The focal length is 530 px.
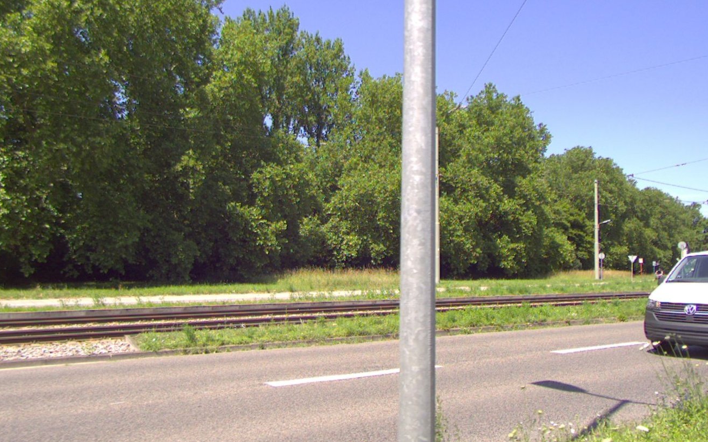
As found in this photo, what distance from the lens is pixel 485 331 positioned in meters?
12.9

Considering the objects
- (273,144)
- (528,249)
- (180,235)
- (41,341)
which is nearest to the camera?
(41,341)

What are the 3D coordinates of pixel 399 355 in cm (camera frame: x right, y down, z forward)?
(75, 219, 898)

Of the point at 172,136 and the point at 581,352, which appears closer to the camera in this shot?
the point at 581,352

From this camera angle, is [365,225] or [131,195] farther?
[365,225]

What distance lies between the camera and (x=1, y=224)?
23238mm

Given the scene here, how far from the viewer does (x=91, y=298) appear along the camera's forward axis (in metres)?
17.1

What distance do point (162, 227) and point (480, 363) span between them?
2511 cm

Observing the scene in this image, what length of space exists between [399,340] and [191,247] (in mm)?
20305

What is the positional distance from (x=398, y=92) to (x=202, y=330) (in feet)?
28.3

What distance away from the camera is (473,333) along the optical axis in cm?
1250

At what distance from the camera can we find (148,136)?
33072 mm

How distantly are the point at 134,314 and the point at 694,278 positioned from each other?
12.8 metres

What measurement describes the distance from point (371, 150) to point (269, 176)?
874 inches

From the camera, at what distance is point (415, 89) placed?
97.8 inches

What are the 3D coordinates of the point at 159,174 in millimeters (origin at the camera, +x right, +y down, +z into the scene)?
(-12595, -2884, 33599)

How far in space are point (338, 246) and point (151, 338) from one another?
143 feet

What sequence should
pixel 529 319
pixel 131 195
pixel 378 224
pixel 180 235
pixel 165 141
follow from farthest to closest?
pixel 378 224, pixel 180 235, pixel 165 141, pixel 131 195, pixel 529 319

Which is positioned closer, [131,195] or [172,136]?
[131,195]

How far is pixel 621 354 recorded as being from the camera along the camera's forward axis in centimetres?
935

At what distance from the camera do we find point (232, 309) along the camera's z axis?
1549 cm

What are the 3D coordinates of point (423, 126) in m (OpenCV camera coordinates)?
(0.31, -0.41, 2.49)

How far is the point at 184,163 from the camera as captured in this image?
32.5m
